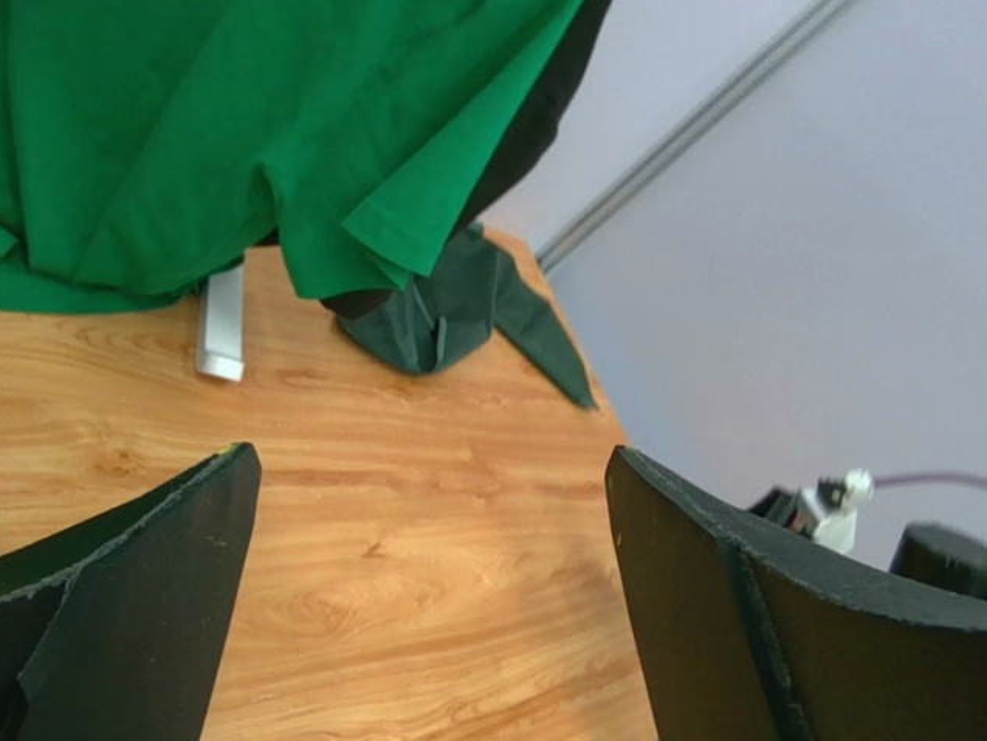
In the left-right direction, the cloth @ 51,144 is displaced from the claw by 23.8cm left.
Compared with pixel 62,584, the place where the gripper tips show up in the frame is higher.
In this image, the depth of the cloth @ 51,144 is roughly 40.7cm.
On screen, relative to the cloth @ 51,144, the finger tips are lower.
